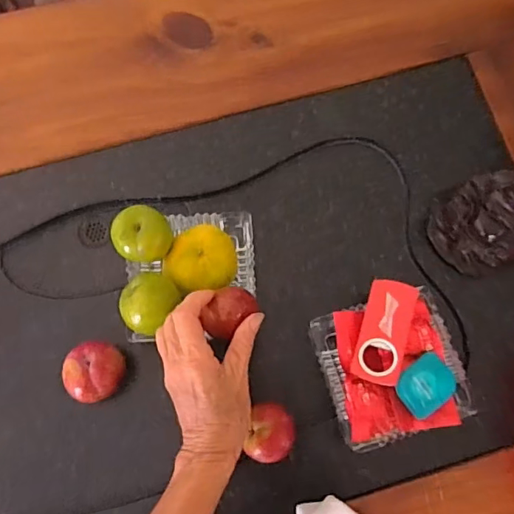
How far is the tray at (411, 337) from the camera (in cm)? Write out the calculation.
Edges: (375, 280), (426, 430)
Physical size: about 14.6 cm
Size in pixels = sqrt((426 - 375)^2 + (430 - 280)^2) = 158 px
Focal length: about 510 px
Distance from the camera = focal length * physical size / size in pixels = 510 * 14.6 / 158 = 47.1 cm
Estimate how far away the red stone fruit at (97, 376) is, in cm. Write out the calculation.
Edges: (61, 372), (125, 372)
Physical size: about 5.9 cm
Size in pixels = 125 - 61 = 64 px
Distance from the camera = focal length * physical size / size in pixels = 510 * 5.9 / 64 = 47.0 cm
